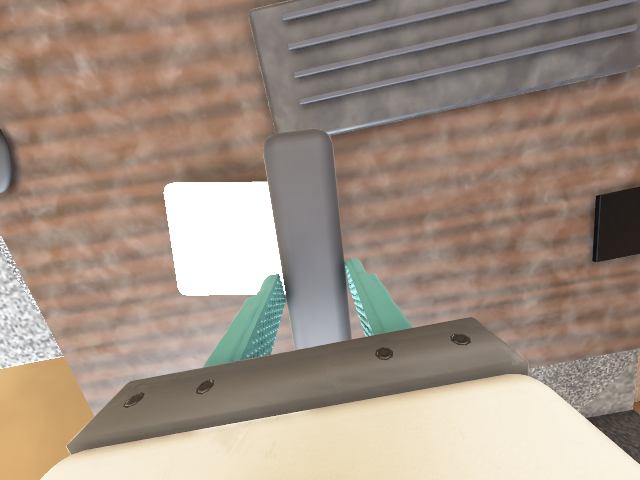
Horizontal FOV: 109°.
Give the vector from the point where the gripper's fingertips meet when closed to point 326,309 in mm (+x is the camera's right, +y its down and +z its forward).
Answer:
(9, 21, -7)

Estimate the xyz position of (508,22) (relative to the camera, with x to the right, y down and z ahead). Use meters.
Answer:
(0.262, -0.303, 0.320)

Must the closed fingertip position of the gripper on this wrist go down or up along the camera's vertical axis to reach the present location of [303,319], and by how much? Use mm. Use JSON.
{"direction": "down", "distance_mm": 29}

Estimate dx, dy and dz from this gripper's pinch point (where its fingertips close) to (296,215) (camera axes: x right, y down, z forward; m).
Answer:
(-0.012, -0.049, -0.022)

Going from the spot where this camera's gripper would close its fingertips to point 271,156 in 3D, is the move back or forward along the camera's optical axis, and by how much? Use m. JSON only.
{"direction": "back", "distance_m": 0.030}

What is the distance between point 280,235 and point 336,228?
0.134 ft

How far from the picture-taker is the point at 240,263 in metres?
0.354

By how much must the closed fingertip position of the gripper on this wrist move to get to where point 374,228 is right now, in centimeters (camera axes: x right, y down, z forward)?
(9.8, -5.2, 21.4)

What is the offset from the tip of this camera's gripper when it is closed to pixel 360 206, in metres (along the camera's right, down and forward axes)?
(0.073, -0.089, 0.206)

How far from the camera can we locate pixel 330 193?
159 millimetres

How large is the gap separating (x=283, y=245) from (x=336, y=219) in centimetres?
4.3

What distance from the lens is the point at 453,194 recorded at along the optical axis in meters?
0.387

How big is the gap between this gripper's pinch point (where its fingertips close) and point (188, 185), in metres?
0.264

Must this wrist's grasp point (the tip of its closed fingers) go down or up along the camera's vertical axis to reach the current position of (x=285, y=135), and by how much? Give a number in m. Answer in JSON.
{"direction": "up", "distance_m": 0.102}

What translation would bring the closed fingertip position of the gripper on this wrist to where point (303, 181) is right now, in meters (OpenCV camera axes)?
(-0.007, -0.072, -0.027)

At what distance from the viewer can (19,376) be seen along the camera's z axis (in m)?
1.008

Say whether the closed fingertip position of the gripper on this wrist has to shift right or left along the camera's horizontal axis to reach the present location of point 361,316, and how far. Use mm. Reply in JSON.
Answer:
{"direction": "right", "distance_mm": 26}

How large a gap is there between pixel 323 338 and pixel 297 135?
0.151 metres

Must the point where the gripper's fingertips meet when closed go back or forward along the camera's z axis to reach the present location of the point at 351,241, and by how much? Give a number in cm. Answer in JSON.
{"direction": "forward", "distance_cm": 21.8}

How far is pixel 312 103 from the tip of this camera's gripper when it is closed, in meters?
0.279
